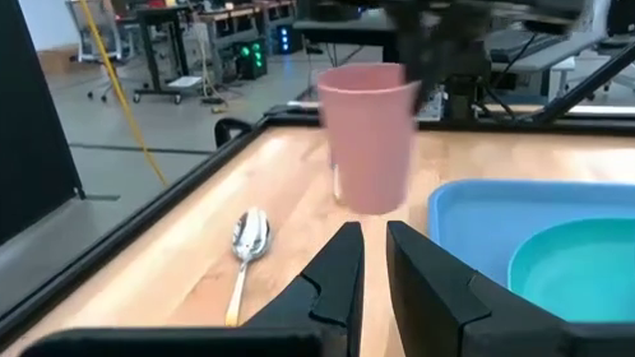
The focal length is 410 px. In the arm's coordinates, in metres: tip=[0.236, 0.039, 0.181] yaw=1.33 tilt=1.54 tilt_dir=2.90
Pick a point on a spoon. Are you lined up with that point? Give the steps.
Spoon: at (253, 228)
Going straight down, the gripper lands: below the picture
Error right in the picture ≈ -0.101 m
Error up in the picture ≈ 0.291 m
Picture right, in the arm's axes = (cos(yaw), sin(yaw)) = (cos(1.33), sin(1.33)) = (0.238, 0.971)
Picture up, in the arm's axes = (-sin(yaw), cos(yaw)) = (-0.971, 0.238)
Move = error right * picture right + error up * picture up = -0.101 * (0.238, 0.971) + 0.291 * (-0.971, 0.238) = (-0.307, -0.029) m
New position = tip + move = (0.236, 0.039) + (-0.307, -0.029) = (-0.071, 0.010) m
Length of the move = sqrt((-0.307)^2 + (-0.029)^2) = 0.308 m
Lined up (within 0.02 m)? 0.308 >= 0.02, so no
